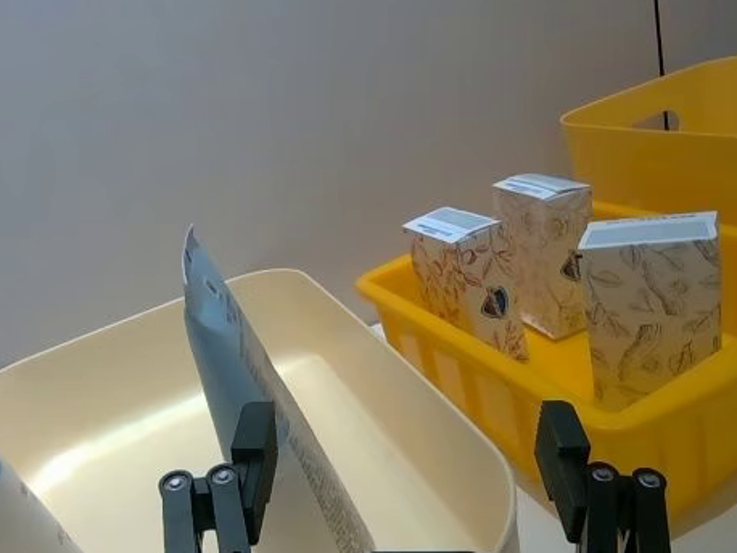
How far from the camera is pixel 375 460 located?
360mm

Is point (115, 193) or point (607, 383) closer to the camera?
point (607, 383)

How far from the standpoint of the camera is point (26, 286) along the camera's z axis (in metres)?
0.432

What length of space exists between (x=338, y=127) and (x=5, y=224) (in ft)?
0.775

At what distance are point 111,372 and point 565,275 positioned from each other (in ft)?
1.060

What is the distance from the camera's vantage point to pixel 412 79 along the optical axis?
19.34 inches

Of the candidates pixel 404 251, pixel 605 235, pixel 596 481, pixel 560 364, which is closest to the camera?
pixel 596 481

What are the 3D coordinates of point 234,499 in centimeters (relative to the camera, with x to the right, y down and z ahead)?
(-3.3, 5.5, 15.3)

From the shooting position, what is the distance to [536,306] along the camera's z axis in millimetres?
427

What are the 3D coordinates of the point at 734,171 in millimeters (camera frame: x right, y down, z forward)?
(214, -62, 364)

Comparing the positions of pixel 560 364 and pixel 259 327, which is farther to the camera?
pixel 259 327

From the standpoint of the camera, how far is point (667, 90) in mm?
551

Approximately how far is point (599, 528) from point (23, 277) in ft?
1.342

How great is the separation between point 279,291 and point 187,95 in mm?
150

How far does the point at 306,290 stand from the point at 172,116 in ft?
0.487

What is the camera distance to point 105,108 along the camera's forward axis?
1.382ft

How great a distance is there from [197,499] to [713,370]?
0.200m

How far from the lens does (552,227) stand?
0.390 meters

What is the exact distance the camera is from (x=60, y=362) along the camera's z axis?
0.444 m

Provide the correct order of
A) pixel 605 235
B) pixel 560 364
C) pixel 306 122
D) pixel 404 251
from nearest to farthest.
pixel 605 235, pixel 560 364, pixel 306 122, pixel 404 251

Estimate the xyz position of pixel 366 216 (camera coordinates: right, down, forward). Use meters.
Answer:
(-0.002, -0.048, 0.508)

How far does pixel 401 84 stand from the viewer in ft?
1.604

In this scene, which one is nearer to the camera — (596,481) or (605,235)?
(596,481)
